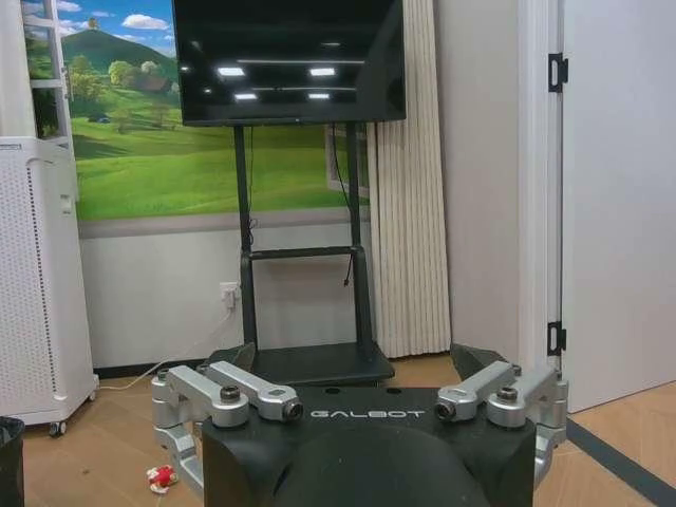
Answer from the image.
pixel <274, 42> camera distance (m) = 1.72
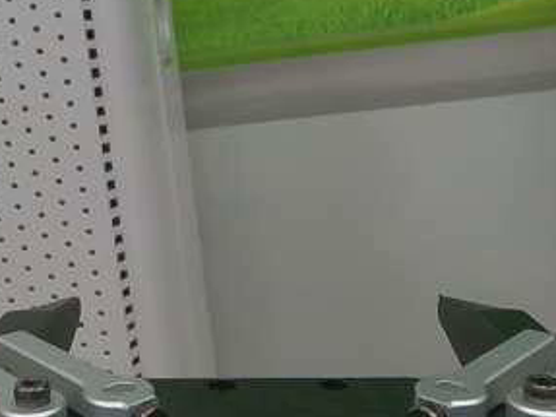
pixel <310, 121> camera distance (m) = 1.08
